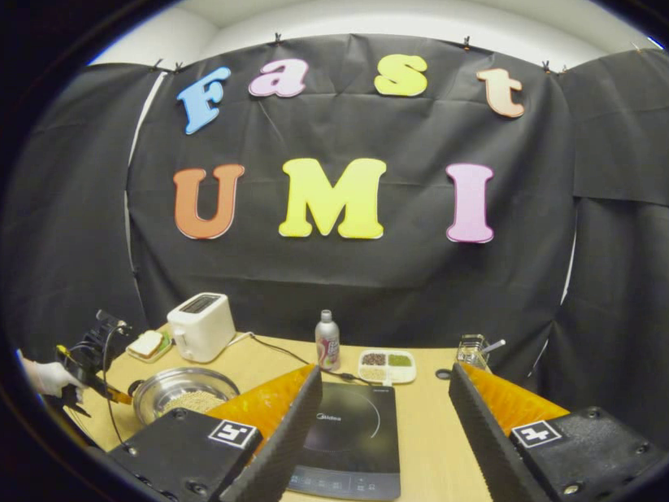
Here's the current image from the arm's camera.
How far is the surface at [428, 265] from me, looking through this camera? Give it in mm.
822mm
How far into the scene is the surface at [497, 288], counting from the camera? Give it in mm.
779mm
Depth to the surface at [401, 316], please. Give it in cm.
85.9cm
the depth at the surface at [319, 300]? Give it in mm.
903mm
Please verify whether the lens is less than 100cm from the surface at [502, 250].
yes
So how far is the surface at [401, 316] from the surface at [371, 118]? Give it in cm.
80.3cm
